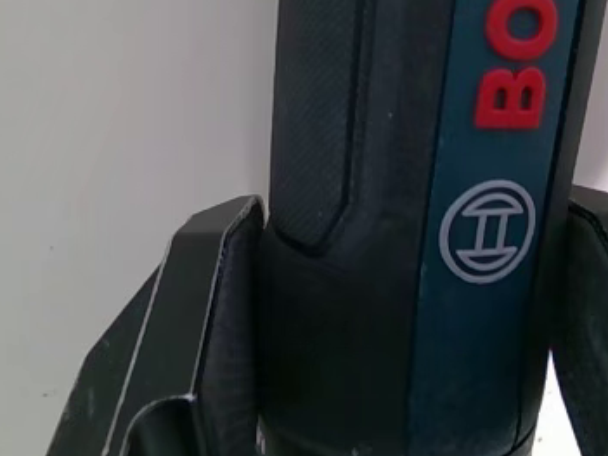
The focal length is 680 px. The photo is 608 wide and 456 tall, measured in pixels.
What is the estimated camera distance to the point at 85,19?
9.1cm

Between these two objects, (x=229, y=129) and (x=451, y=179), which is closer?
(x=451, y=179)

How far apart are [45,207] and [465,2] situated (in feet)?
0.23

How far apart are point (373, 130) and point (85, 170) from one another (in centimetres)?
4.9

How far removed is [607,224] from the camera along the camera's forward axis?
0.07 m

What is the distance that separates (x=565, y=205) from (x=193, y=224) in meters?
0.05

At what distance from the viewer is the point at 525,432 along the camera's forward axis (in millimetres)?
84

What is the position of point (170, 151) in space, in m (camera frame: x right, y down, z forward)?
(-0.019, -0.011, 0.096)

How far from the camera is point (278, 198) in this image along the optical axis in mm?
78

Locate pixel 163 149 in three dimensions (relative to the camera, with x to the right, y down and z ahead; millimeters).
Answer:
(-20, -11, 96)

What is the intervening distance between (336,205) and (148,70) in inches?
1.47

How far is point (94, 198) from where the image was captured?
0.328 feet

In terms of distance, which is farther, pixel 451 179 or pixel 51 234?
pixel 51 234

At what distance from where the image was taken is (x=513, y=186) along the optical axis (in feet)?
0.23

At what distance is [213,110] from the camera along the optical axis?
0.09 meters

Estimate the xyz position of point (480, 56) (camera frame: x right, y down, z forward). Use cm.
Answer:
(1.7, -1.7, 6.4)

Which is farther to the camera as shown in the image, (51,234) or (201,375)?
(51,234)

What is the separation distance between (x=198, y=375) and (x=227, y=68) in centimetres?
4.4

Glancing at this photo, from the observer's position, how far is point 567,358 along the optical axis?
83 millimetres

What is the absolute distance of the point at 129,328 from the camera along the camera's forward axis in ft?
0.23

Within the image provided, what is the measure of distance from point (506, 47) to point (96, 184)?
62 millimetres
